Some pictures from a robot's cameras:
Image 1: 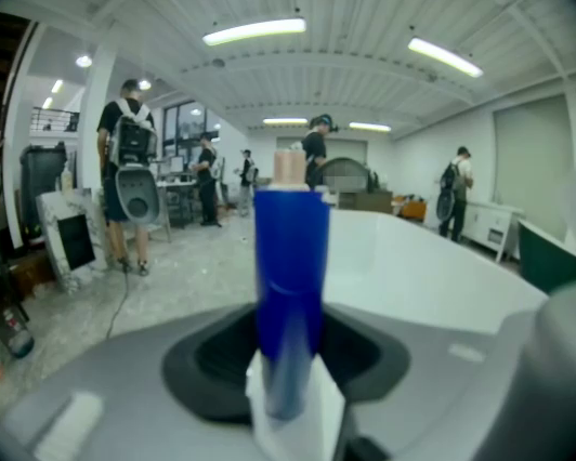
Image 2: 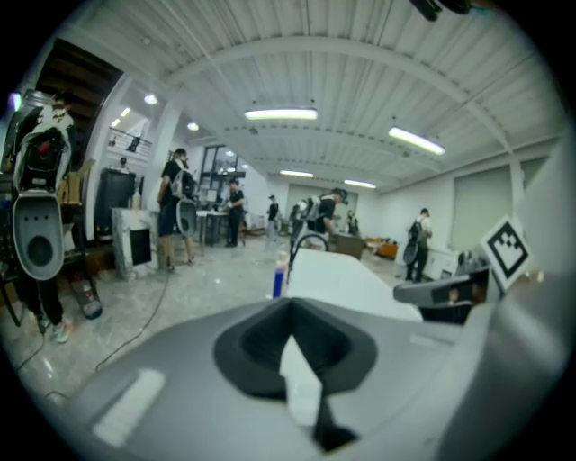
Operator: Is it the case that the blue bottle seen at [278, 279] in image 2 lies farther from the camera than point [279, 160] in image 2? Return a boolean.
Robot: False
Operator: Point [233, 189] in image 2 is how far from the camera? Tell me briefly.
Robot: About 2.92 meters.
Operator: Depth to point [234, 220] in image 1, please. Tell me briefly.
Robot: Estimated at 3.07 meters.
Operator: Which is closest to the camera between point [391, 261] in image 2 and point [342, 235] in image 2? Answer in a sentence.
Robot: The nearer one is point [342, 235] in image 2.
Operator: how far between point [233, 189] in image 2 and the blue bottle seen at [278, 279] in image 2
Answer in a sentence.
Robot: It comes to 3.00 meters.
